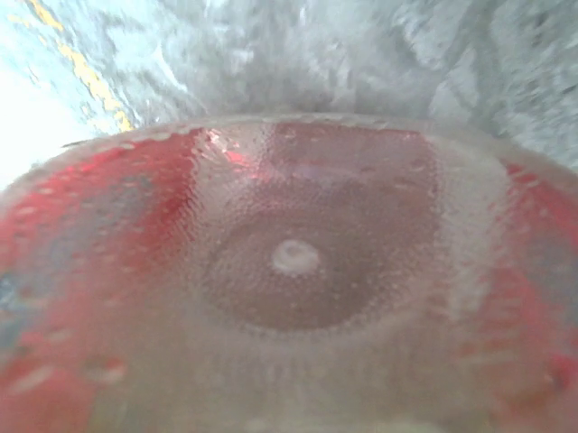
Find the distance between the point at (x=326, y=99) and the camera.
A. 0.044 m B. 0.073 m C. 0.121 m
B.

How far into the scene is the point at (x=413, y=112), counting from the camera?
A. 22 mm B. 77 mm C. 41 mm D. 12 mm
B.

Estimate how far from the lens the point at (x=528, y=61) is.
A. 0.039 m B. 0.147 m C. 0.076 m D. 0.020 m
C.

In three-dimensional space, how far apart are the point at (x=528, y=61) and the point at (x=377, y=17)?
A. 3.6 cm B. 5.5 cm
A.

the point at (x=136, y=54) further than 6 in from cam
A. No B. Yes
A.

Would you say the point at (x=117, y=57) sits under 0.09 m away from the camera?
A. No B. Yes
B.

